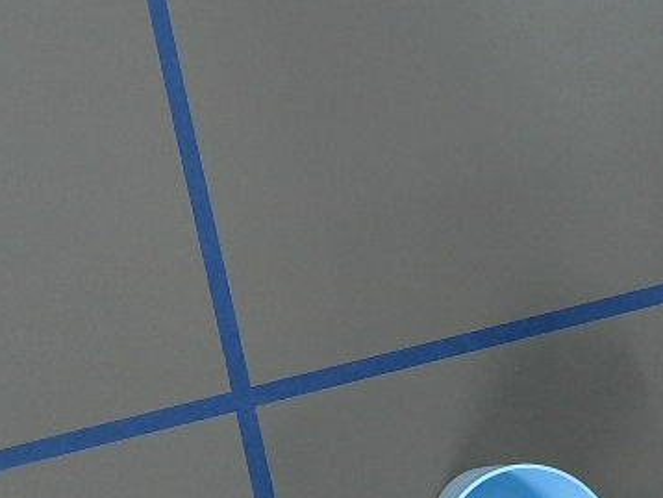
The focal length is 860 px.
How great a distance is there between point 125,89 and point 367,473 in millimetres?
240

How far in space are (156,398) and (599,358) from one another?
0.231 metres

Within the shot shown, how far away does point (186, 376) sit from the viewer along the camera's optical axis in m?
0.447

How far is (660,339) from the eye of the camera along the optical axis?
1.498ft

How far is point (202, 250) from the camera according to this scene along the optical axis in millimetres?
455

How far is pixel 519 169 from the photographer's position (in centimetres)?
46.5

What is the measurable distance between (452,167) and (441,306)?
2.97 inches

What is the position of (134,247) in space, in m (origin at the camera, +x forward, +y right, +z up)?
(0.454, -0.103, 0.001)

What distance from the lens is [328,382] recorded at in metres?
0.449

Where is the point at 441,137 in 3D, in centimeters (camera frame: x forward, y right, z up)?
(46.6, 6.0, 6.1)

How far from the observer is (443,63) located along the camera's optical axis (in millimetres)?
471

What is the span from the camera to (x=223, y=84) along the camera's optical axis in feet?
1.530

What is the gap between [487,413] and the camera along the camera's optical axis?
449 mm

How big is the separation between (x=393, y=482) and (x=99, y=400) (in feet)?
0.509

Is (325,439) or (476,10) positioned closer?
(325,439)

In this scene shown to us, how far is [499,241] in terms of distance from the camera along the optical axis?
460mm

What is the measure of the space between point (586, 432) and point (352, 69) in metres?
0.230

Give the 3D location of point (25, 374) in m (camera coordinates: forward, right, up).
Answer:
(0.444, -0.156, -0.064)

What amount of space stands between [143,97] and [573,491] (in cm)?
29.4
